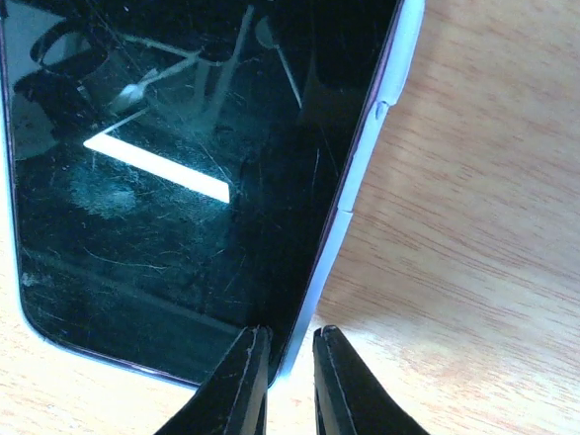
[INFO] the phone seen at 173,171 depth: 3.3 in
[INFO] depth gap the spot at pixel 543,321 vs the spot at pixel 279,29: 0.9 in
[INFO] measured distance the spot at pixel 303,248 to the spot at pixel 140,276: 1.6 in
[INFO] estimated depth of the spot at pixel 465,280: 3.6 in
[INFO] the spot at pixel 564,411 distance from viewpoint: 4.1 in
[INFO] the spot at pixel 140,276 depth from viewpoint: 3.8 in
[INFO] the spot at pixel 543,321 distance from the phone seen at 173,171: 3.7 in
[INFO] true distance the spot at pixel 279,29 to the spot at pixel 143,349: 3.4 in
